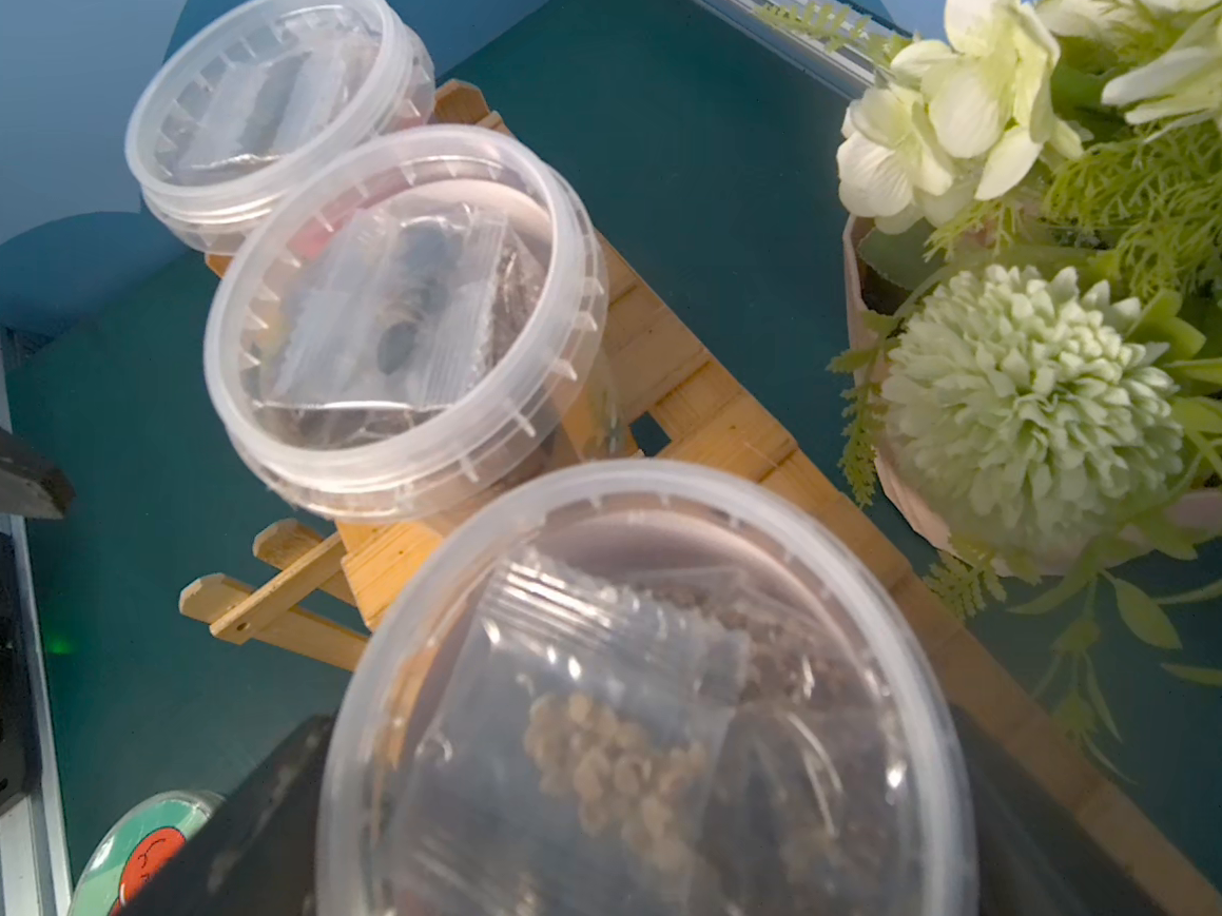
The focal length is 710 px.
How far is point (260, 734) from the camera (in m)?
0.440
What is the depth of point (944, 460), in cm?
16.8
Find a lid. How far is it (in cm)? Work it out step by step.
Position in the image: (389, 390)
Opposite edges: (258, 472), (562, 180)
Apparent size = √((562 - 258)² + (472 - 180)²) = 422 px
Actual size ≈ 6.5 cm
Distance from the camera = focal length · actual size / apparent size = 710 · 6.5 / 422 = 10.9 cm
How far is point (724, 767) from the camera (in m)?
0.078
